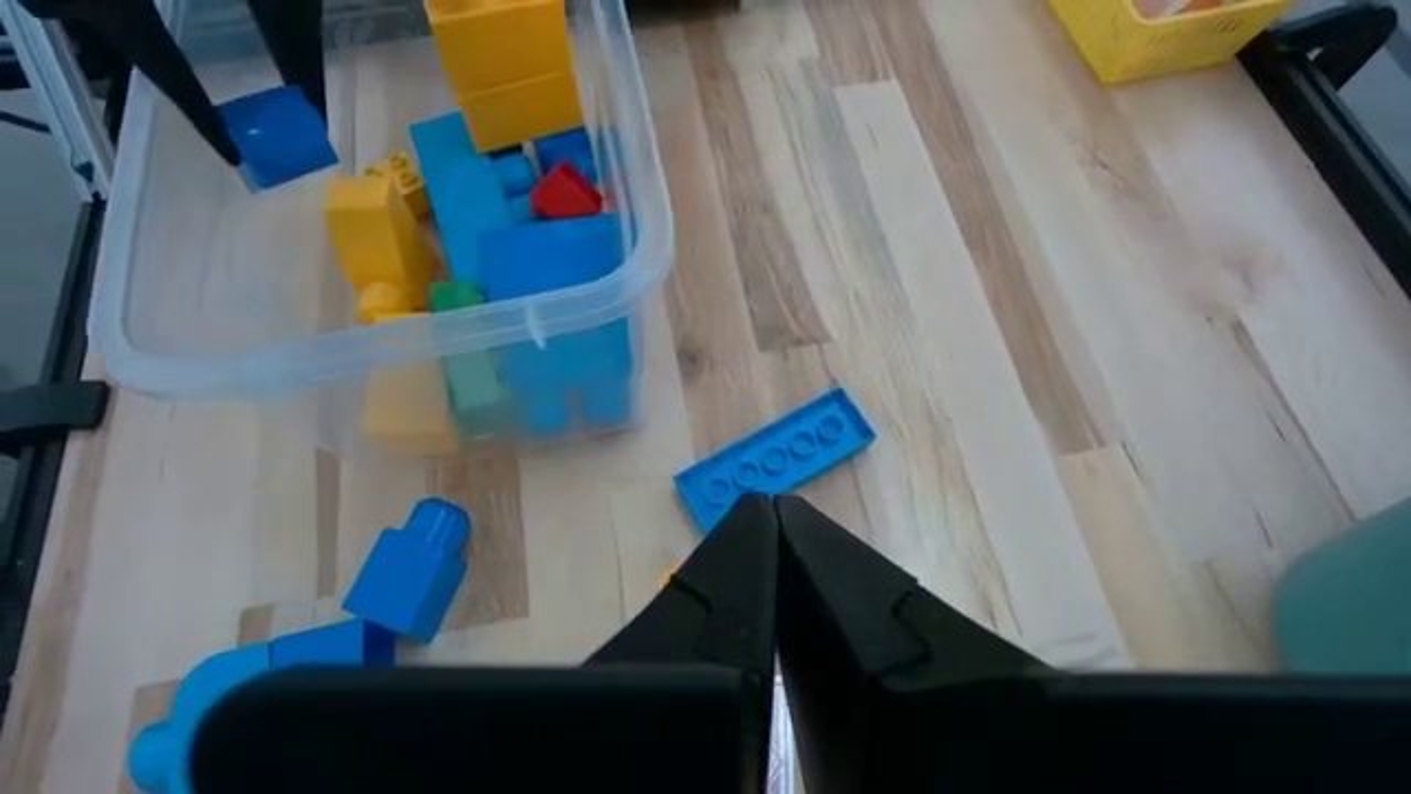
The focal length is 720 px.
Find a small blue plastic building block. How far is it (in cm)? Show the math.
Pixel: (821, 433)
Opposite edges: (686, 507), (861, 413)
Apparent size = sqrt((861 - 686)**2 + (507 - 413)**2) = 199 px
True size ~ 9.9 cm
Depth = focal length * true size / apparent size = 720 * 9.9 / 199 = 35.8 cm
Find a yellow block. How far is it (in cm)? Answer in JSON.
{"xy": [501, 36], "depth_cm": 34.6}
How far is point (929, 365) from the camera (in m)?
0.380
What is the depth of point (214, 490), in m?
0.356
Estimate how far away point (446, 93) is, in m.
0.469
